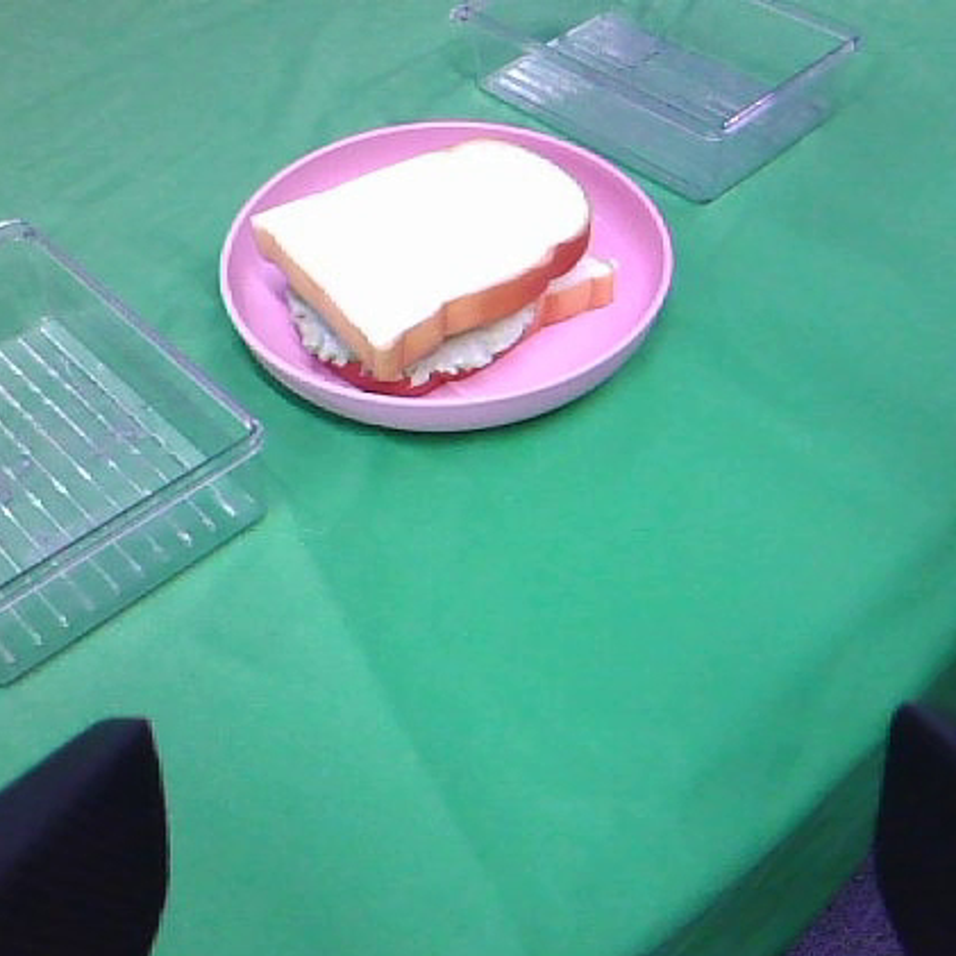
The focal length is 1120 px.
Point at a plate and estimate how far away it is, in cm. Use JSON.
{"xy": [575, 353], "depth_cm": 51.8}
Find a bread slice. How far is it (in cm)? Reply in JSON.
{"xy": [428, 248], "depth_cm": 49.5}
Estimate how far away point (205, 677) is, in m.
0.413
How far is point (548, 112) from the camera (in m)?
0.645
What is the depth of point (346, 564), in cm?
44.6
